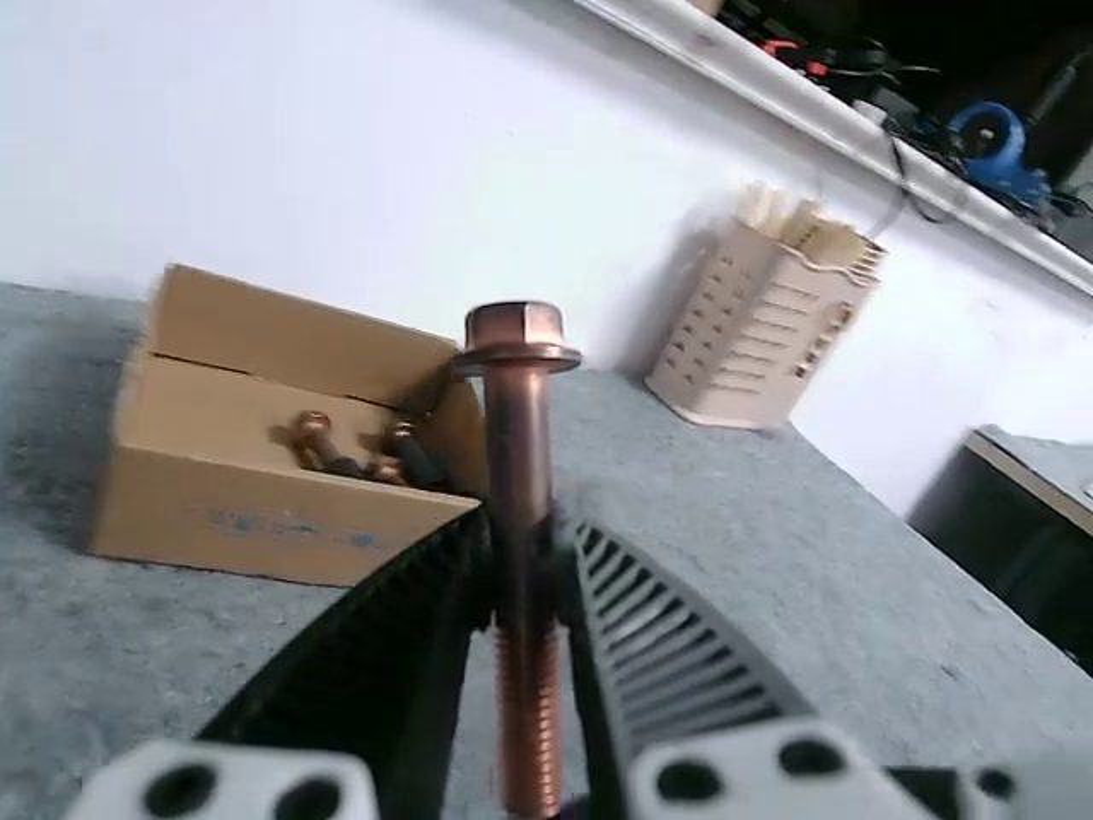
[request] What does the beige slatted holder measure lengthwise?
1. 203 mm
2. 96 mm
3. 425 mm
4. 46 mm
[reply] 1. 203 mm
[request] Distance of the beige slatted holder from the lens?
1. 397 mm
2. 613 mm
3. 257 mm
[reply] 2. 613 mm
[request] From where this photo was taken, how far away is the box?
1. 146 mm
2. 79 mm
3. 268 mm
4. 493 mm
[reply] 3. 268 mm
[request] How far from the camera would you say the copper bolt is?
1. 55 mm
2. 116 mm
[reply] 2. 116 mm
